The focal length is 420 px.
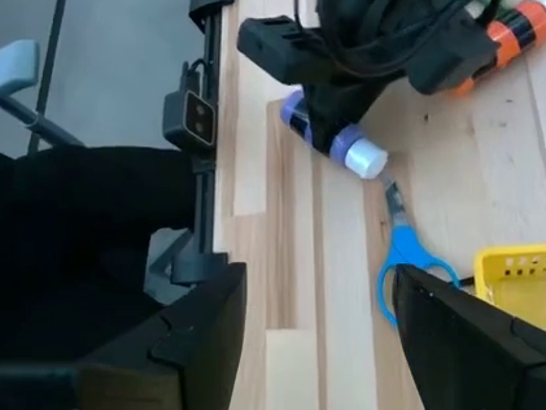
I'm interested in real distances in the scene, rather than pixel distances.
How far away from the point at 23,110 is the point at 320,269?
34.78 inches

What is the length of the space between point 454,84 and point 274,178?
0.172 meters

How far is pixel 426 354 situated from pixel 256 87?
369 millimetres

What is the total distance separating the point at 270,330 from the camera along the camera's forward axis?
0.344m

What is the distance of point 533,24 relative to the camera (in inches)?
11.72

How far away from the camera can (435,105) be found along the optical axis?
1.115 feet

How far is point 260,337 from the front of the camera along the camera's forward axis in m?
0.345

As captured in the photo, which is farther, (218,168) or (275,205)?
(218,168)

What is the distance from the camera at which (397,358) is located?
298 mm

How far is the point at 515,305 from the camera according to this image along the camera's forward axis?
276 mm

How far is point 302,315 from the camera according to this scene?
33.6 cm

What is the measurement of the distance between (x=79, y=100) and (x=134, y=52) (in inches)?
12.77

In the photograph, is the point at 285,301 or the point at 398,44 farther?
the point at 285,301

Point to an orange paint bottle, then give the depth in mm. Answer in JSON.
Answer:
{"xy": [514, 26], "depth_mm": 298}

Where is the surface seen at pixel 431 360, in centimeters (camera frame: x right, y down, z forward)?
(3.2, 3.1, 8.4)

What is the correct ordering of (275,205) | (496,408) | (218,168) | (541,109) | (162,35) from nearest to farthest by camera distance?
(496,408) → (541,109) → (275,205) → (218,168) → (162,35)

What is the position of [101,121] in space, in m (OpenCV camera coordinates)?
(-0.703, -0.343, 1.743)

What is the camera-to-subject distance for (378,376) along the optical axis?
11.82 inches
